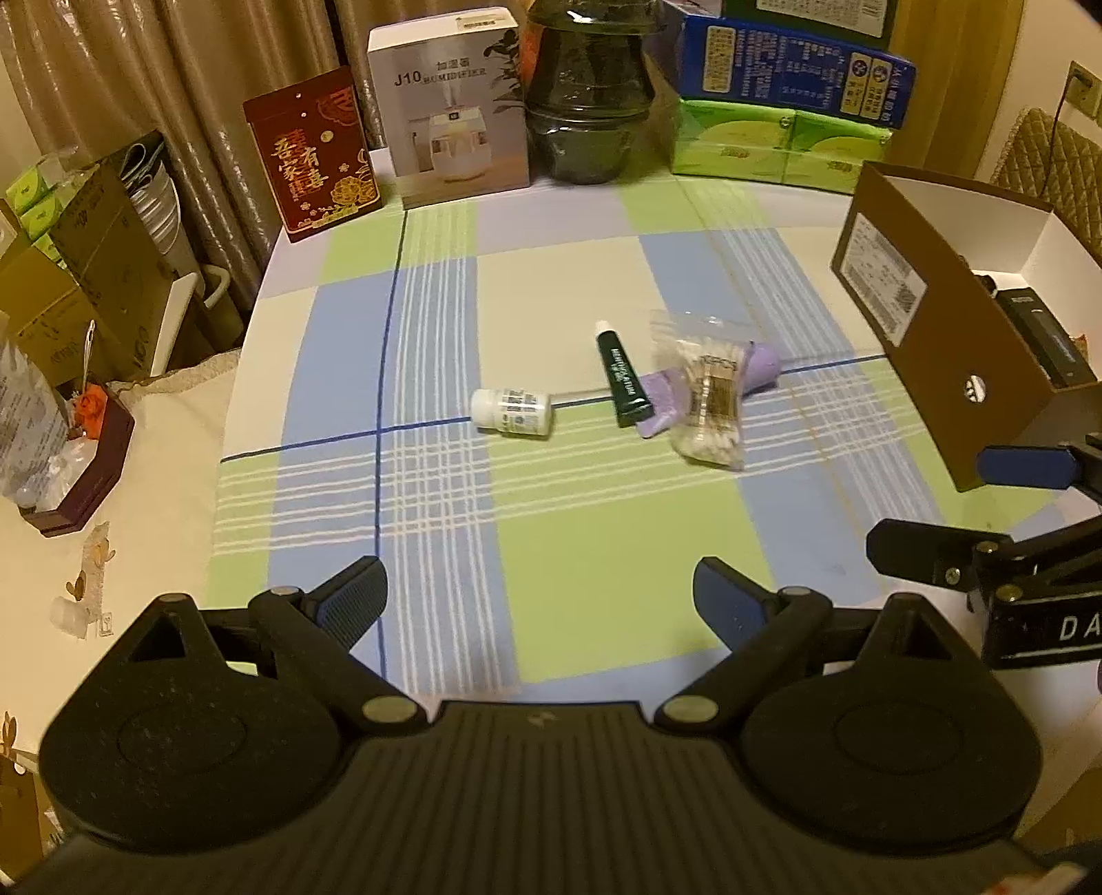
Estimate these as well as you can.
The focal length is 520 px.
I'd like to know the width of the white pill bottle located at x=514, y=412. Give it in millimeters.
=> Probably around 26 millimeters.
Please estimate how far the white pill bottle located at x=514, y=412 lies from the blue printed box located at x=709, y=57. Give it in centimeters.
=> Estimated: 38.2 centimeters.
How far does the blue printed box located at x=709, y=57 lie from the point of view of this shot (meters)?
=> 0.359 meters, roughly.
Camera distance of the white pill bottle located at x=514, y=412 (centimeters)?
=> Its depth is about 29.8 centimeters.
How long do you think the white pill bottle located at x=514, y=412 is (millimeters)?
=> 48 millimeters, roughly.
